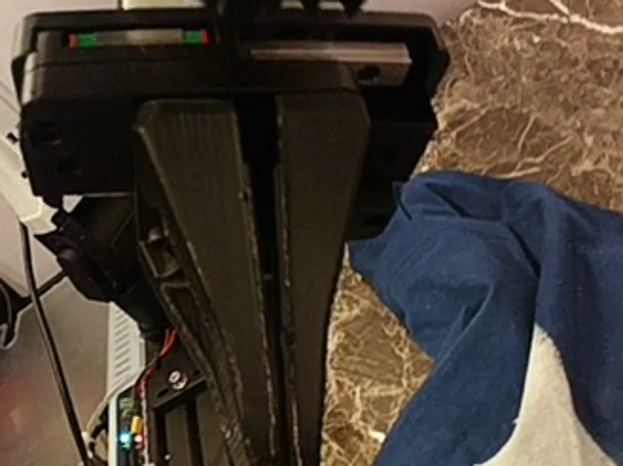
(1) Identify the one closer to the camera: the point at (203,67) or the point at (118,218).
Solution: The point at (203,67)
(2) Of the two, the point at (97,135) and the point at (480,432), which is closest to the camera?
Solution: The point at (97,135)
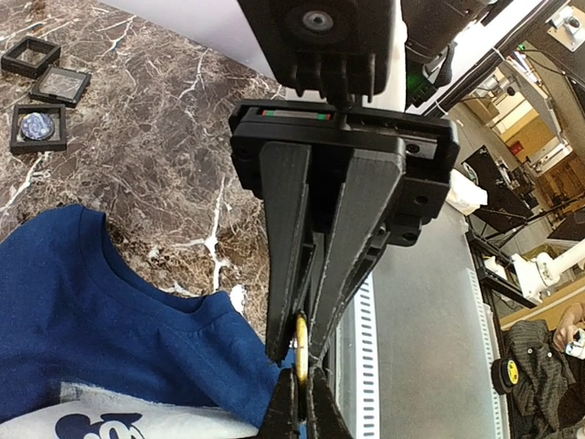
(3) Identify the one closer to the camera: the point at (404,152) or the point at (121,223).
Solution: The point at (404,152)
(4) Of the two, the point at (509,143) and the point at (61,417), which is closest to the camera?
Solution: The point at (61,417)
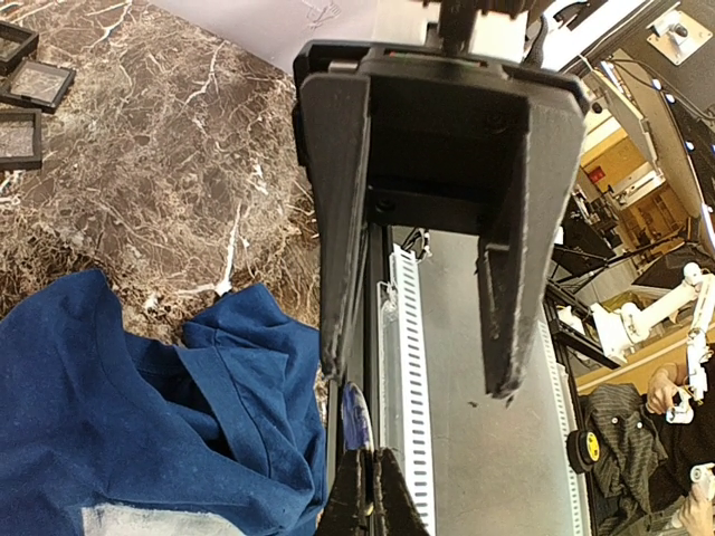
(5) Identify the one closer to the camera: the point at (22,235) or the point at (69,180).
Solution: The point at (22,235)
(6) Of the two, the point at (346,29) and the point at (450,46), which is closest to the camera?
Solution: The point at (450,46)
